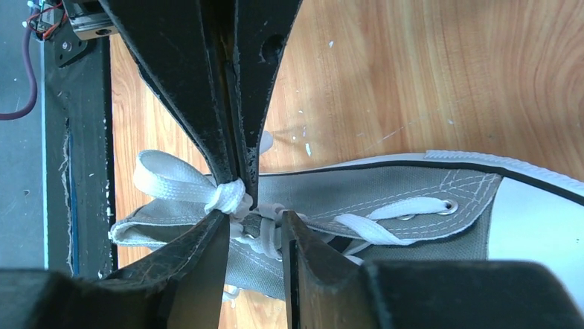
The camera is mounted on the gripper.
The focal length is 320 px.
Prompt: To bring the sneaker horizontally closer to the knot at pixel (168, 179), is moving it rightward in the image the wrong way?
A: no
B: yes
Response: B

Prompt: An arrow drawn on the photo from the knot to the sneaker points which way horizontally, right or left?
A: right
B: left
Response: A

